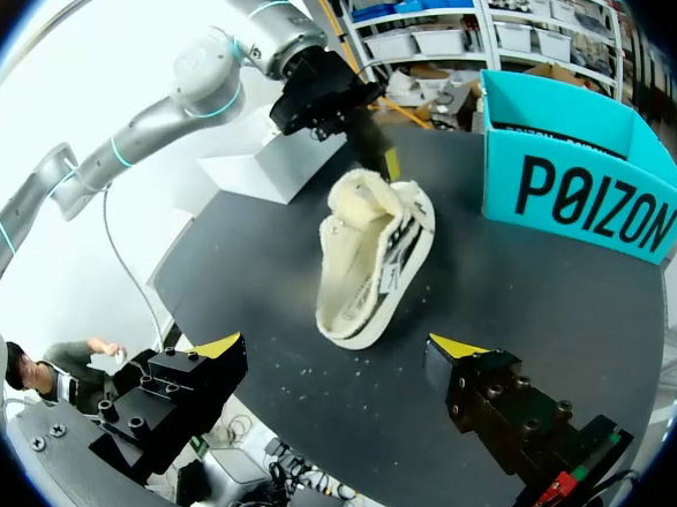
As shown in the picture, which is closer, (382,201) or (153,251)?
(382,201)

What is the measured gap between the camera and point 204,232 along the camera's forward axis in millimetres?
628

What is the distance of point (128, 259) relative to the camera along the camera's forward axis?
3.711ft

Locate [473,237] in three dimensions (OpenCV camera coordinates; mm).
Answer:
(196, -23, 315)

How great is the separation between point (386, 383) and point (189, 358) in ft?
0.793

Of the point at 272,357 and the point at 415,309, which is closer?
the point at 415,309

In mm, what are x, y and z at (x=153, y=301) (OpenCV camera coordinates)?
(-1283, 332, 1317)

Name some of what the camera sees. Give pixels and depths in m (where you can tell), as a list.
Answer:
- teal shoebox [584, 201]
- shoe [369, 251]: 0.321 m

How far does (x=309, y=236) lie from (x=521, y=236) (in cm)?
35.9

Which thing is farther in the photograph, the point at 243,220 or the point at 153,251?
the point at 153,251

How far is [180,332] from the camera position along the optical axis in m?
1.448

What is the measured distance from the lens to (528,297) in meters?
0.235

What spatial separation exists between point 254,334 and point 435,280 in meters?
0.286

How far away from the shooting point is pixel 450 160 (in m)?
0.425

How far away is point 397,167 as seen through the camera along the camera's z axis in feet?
0.894

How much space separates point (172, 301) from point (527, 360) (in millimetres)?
714

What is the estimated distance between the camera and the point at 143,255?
1.214 metres

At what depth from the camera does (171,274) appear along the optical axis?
1.919ft
